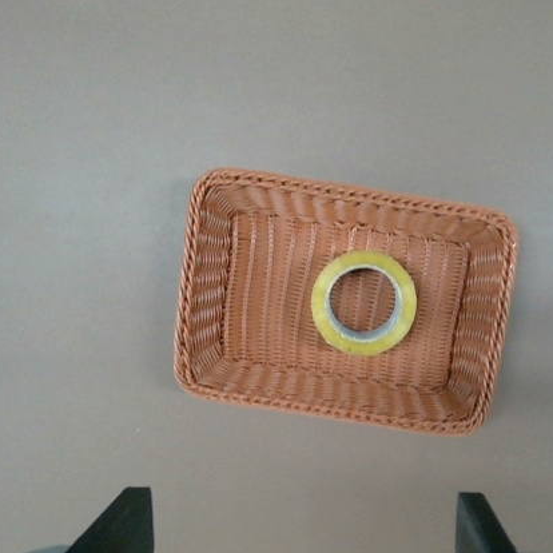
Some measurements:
How wide does the brown basket at (x=263, y=233) measure (millimetres)? No need to be exact. Leave out the unit. -> 242
